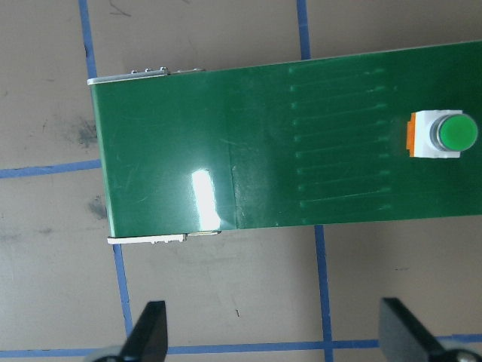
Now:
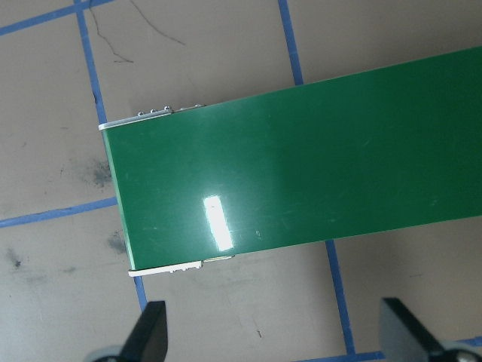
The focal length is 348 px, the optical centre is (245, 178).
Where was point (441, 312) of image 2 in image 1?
[422, 308]
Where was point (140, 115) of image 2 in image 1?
[133, 73]
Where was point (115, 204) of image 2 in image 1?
[99, 166]
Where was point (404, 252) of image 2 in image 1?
[393, 244]
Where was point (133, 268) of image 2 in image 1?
[113, 236]
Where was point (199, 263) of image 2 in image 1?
[182, 236]
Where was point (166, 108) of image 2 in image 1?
[162, 68]
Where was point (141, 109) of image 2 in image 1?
[135, 67]
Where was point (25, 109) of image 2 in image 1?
[10, 56]
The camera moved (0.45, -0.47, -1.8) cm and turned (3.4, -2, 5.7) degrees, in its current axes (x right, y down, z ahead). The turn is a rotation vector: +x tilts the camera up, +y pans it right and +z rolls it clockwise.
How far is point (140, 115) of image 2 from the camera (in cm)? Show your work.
In image 1: (133, 73)
Lens distortion: small
Without the rotation = (133, 73) rotated by (-3.4, 2, -5.7) degrees = (139, 107)
Parallax in y = 107 - 115 = -8 px, too small to triangulate
Estimated depth ~ 35.7 cm
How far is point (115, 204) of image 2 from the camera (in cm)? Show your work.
In image 1: (99, 166)
Lens distortion: small
Without the rotation = (99, 166) rotated by (-3.4, 2, -5.7) degrees = (113, 200)
Parallax in y = 200 - 204 = -4 px, too small to triangulate
Estimated depth ~ 43.7 cm
